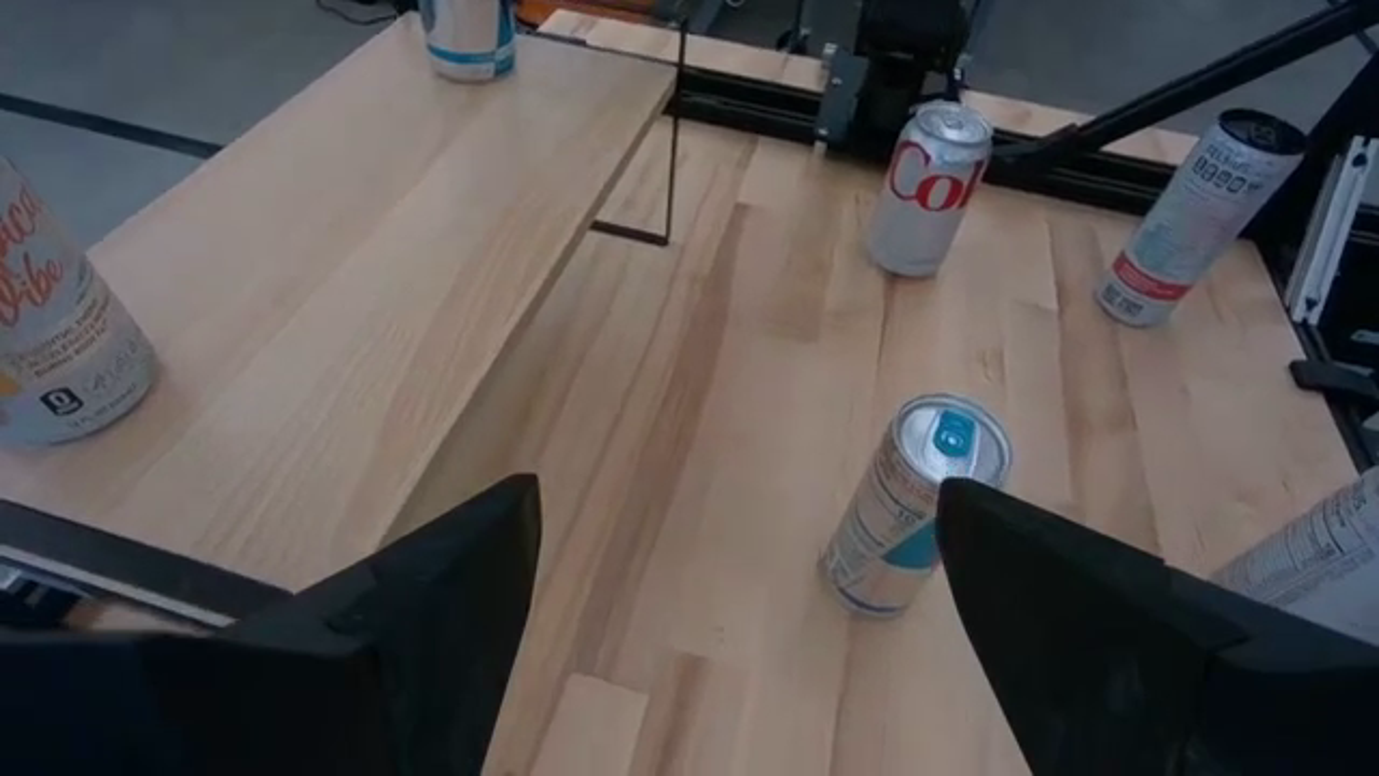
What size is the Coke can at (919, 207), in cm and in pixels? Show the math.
True size ≈ 12.9 cm
Edge pixels: (894, 273), (960, 106)
Apparent size = √((960 − 894)² + (273 − 106)²) = 180 px
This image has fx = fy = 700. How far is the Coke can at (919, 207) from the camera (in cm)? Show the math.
Distance = focal length × true size ÷ apparent size = 700 × 12.9 ÷ 180 = 50.2 cm
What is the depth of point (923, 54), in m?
0.600
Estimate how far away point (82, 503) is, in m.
0.231
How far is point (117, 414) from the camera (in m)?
0.249
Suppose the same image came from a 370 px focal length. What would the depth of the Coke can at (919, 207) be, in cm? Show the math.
Distance = focal length × true size ÷ apparent size = 370 × 12.9 ÷ 180 = 26.5 cm
